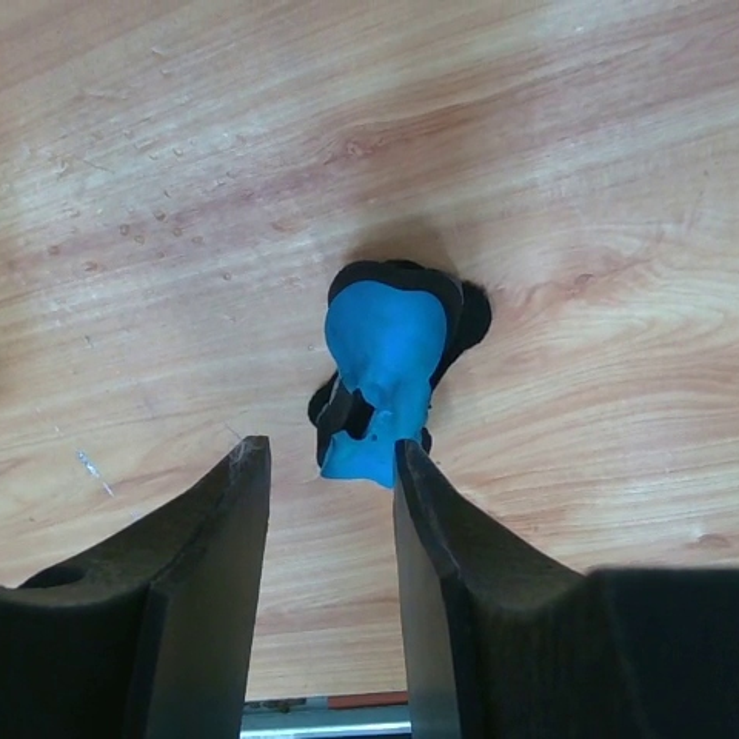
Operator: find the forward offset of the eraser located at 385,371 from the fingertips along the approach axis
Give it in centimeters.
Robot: 3.1
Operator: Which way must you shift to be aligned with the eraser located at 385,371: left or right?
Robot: right
